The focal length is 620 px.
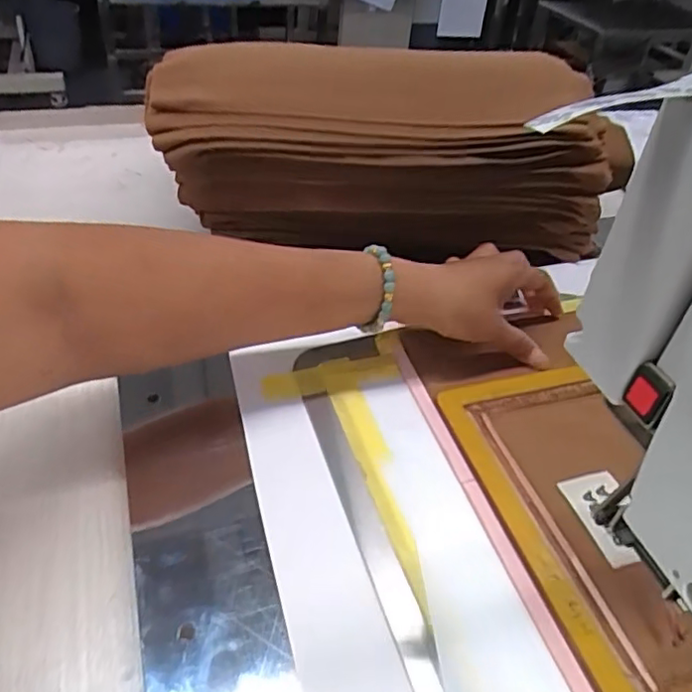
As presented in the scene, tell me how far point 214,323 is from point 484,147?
288 millimetres

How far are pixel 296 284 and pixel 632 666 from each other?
271 mm

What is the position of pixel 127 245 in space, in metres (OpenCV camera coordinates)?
(-0.115, -0.053, 0.326)

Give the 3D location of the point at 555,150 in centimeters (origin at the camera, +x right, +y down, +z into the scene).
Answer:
(17.5, -16.4, 51.8)

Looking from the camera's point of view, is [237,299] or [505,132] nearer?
[237,299]

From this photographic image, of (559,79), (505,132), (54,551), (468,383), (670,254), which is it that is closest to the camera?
(670,254)

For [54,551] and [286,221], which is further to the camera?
[286,221]

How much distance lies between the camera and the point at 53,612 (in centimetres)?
32.1

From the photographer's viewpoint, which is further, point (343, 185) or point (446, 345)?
point (343, 185)

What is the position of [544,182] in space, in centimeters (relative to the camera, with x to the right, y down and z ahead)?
(17.0, -14.0, 52.9)

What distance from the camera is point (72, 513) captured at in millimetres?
358

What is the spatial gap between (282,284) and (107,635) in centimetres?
20.8

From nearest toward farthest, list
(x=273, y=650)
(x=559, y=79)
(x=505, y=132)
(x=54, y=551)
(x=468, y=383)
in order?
(x=273, y=650) → (x=54, y=551) → (x=468, y=383) → (x=505, y=132) → (x=559, y=79)

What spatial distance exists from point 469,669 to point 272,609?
101 millimetres

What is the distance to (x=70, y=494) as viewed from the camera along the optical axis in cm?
36.6

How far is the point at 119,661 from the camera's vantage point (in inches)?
11.81

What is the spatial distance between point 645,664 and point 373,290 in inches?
9.84

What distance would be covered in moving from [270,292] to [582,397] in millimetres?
237

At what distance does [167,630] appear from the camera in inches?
12.06

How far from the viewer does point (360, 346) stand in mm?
472

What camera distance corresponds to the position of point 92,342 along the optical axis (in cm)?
32.3

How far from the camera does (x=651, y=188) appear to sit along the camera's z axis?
23.8 centimetres

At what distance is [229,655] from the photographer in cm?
30.0
